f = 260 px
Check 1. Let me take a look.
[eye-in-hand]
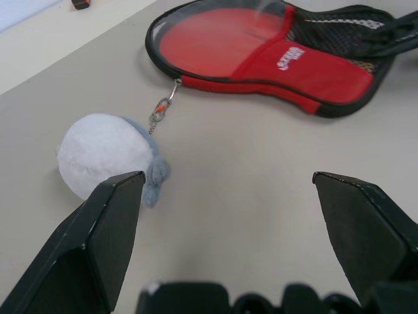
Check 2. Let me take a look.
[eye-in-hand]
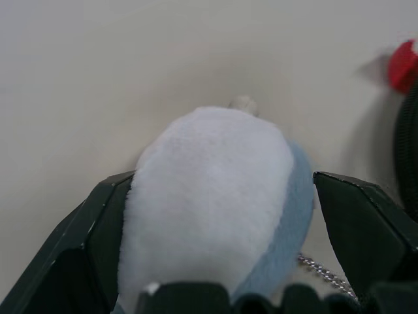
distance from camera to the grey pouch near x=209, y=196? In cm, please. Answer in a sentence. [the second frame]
Seen from the camera, the grey pouch near x=209, y=196 lies at a depth of 7.9 centimeters.
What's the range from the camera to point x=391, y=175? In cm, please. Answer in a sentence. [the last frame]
The distance from the camera to point x=391, y=175 is 12.5 centimeters.
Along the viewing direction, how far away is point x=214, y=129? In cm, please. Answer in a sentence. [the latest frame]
The z-distance from the camera to point x=214, y=129 is 9.3 centimeters.
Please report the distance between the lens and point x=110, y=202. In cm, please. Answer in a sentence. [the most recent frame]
Measured from the camera, point x=110, y=202 is 7.0 centimeters away.
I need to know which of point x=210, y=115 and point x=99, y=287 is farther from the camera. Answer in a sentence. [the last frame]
Given point x=210, y=115 and point x=99, y=287, the farther one from the lens is point x=210, y=115.
